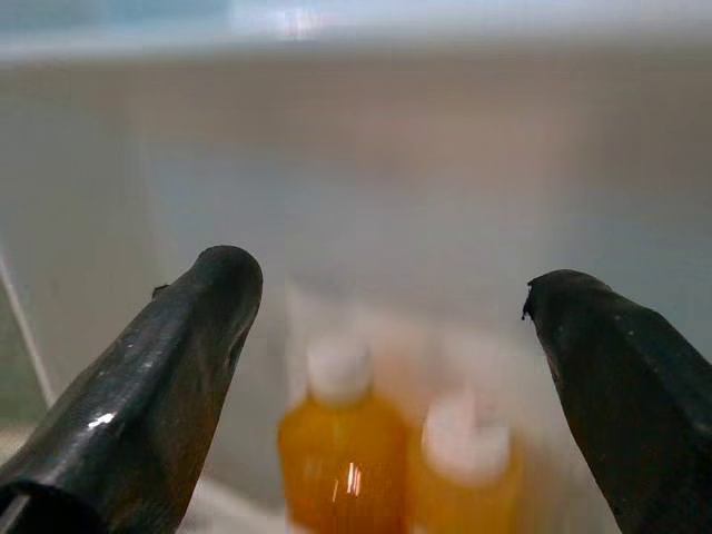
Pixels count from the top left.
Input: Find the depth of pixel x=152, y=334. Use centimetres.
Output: 6.3 cm
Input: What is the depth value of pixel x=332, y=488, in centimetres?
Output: 19.0 cm
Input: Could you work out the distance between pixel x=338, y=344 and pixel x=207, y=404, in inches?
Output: 4.5 in
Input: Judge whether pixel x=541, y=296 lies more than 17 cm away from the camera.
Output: no
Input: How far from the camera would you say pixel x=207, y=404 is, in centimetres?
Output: 7.1 cm
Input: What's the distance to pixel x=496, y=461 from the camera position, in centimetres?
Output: 16.1 cm
